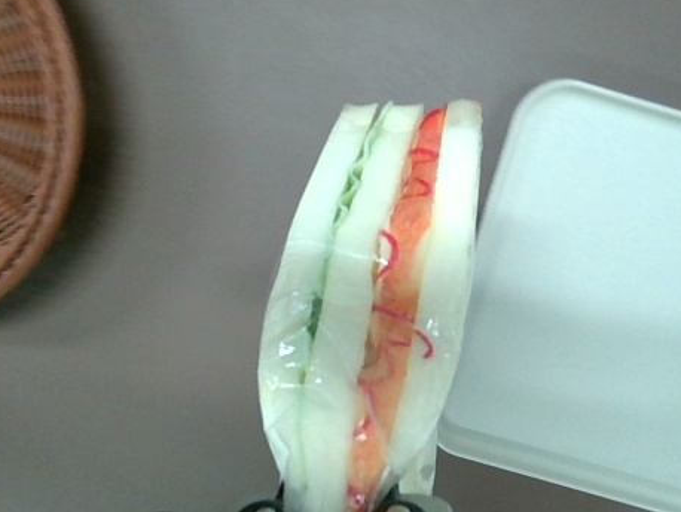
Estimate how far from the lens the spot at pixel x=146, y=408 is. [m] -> Approx. 0.445 m
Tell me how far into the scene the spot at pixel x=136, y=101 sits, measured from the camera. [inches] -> Approx. 16.0 in
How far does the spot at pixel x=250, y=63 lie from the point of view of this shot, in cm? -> Approx. 39.2 cm
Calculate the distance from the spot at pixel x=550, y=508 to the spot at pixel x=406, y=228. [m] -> Approx. 0.354 m
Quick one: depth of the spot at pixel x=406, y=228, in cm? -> Approx. 14.9 cm
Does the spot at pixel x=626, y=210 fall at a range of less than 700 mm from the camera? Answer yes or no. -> Yes
